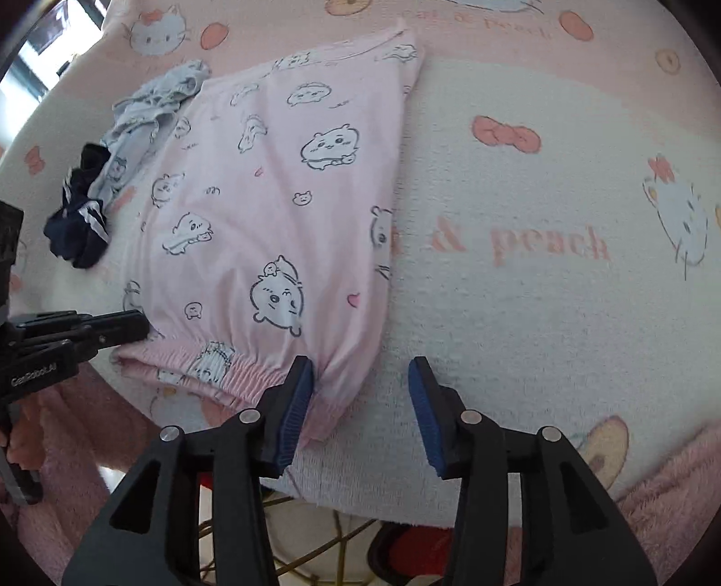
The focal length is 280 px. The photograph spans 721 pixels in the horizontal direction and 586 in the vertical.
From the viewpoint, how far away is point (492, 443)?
0.062 meters

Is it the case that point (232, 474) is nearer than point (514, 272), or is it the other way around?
point (232, 474)

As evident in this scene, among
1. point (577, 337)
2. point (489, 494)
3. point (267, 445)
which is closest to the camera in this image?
point (489, 494)

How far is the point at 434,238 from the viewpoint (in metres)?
0.138

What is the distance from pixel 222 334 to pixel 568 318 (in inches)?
7.23

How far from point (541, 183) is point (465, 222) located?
0.061 metres

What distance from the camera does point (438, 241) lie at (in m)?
0.137

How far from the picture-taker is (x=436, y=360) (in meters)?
0.123

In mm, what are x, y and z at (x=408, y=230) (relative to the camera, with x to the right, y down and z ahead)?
(25, -33, 142)

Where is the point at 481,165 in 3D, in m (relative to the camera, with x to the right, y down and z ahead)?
(0.073, -0.077, 0.144)

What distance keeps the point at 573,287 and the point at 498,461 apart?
0.350 ft

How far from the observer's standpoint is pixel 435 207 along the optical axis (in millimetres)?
143

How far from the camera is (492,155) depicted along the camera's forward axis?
0.145 m

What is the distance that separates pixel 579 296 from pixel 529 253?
36mm

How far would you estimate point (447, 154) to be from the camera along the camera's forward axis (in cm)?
15.1

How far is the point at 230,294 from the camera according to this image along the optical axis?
14.2cm

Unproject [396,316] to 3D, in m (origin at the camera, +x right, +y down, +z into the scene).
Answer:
(0.017, 0.011, 0.132)

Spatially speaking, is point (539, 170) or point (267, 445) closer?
point (267, 445)

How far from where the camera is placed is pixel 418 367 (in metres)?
0.110

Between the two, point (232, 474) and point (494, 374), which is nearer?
point (232, 474)

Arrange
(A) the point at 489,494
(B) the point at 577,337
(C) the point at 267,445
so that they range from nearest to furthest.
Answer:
(A) the point at 489,494 → (C) the point at 267,445 → (B) the point at 577,337

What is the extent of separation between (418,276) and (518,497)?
12.8cm

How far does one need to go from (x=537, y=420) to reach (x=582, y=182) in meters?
0.146
